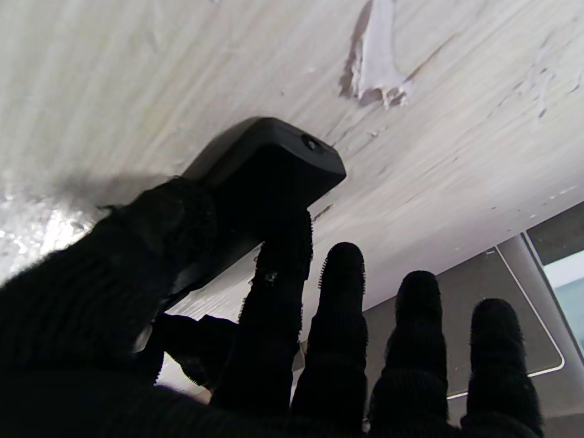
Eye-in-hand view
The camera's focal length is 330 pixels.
Q1. Camera distance of the spot at (549, 299), in inches? Leave out the unit.
A1. 14.7

Q2. Estimate the distance between the camera and the spot at (408, 224). (in inches) Leave out the unit.
A2. 8.4

Q3. The spot at (294, 148): less than 2 in from camera? (Y/N)
A3. N

Q4. Checking: how far is the spot at (125, 75) from my camera right now, in inches? Leave out the unit.
A4. 2.8

Q5. Quick one: depth of the spot at (121, 162), in inches? Leave out the unit.
A5. 3.6

Q6. Measure the straight-line distance from the spot at (549, 299) to the spot at (408, 224). (in inches) Leave out the unit.
A6. 11.6

Q7. Is the spot at (436, 345) at less than 8 in from the camera? (Y/N)
A7. Y

Q8. Estimate how far from the lens the spot at (532, 240) is. (in inches) Leave out the unit.
A8. 15.4

